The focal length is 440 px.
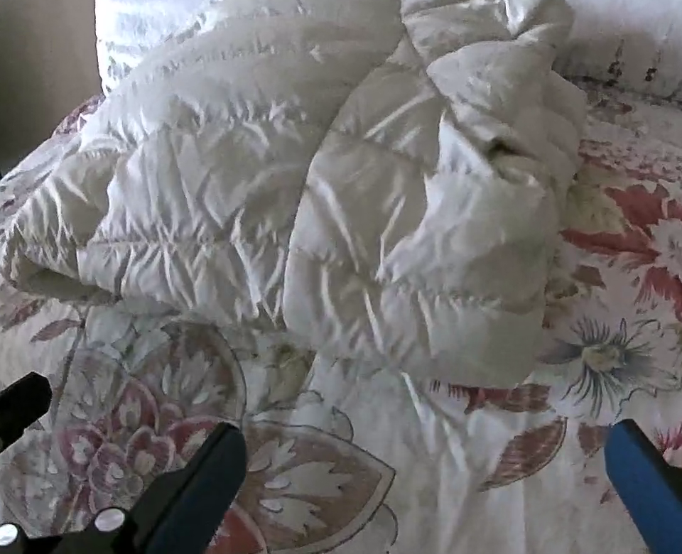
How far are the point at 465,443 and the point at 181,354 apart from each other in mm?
126

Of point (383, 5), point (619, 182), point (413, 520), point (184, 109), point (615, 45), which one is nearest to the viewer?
point (413, 520)

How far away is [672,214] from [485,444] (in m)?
0.188

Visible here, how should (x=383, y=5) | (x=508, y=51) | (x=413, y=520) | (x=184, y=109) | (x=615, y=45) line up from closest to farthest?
(x=413, y=520)
(x=184, y=109)
(x=508, y=51)
(x=383, y=5)
(x=615, y=45)

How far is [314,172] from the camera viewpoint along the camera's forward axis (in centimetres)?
13.4

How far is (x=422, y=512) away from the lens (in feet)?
0.394

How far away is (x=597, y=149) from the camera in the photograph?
0.858ft

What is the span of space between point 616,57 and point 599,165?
15.6 centimetres

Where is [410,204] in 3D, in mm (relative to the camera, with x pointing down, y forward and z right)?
(-21, 126, 20)

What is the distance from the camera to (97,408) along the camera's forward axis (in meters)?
0.171

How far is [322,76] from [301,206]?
0.058 meters

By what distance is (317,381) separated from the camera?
16.2 centimetres

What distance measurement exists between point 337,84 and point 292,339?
0.092 metres

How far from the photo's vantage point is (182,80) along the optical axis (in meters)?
0.160

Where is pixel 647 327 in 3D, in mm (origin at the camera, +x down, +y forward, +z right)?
(20, 151, 129)

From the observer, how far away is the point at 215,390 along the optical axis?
0.548ft

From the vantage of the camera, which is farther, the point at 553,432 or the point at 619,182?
the point at 619,182

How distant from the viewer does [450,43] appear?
0.175 meters

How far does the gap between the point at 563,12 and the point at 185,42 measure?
0.205 meters

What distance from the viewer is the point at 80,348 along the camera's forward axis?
0.660 feet

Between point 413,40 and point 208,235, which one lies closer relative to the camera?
point 208,235

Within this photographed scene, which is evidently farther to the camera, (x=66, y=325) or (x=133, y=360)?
(x=66, y=325)

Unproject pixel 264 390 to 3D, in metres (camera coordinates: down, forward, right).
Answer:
(0.043, 0.163, -0.031)
